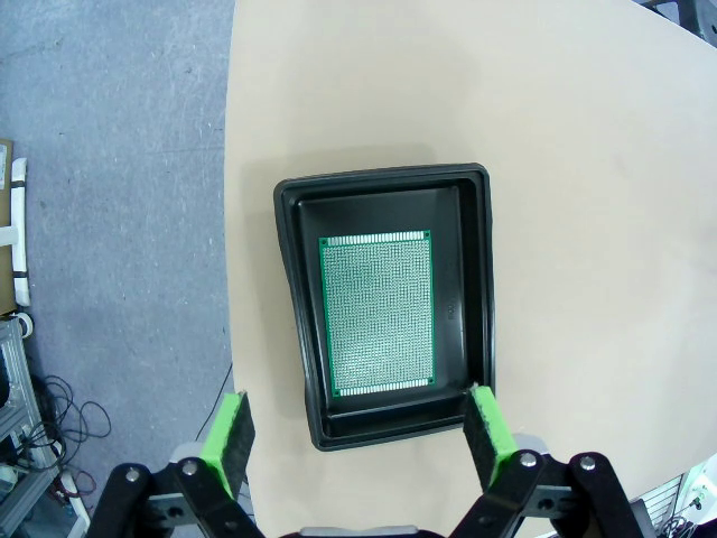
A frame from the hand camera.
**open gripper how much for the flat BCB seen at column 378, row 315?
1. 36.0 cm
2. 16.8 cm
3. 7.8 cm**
3

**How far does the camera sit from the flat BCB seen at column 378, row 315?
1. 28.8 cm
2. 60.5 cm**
1

